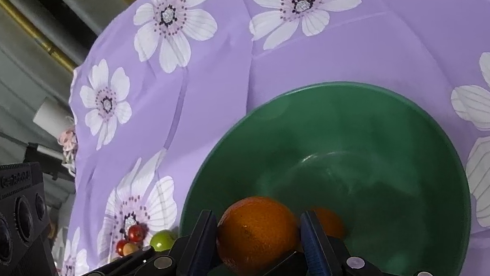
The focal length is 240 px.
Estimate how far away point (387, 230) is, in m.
0.168
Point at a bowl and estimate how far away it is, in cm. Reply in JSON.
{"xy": [398, 136], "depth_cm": 16.3}
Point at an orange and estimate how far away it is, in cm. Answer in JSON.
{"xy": [257, 234], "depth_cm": 11.1}
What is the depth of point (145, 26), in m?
0.483
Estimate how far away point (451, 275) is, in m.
0.080
